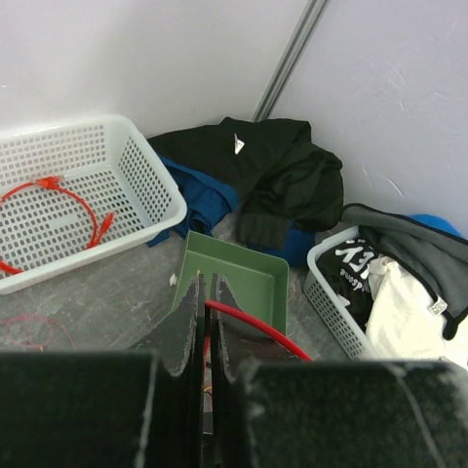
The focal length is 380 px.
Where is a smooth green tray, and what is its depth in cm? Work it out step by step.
Location: (256, 275)
Edge pixels: (182, 267), (286, 295)
Span in the image = √((286 − 182)² + (295 − 267)²) = 108 px
Real span ≈ 19.7 cm
Distance = focal length × real span ÷ span in the image = 380 × 19.7 ÷ 108 = 69.3 cm
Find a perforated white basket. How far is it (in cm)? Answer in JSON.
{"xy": [39, 229], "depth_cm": 65.4}
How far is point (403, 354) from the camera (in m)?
0.62
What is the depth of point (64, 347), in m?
0.57
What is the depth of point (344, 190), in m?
0.87
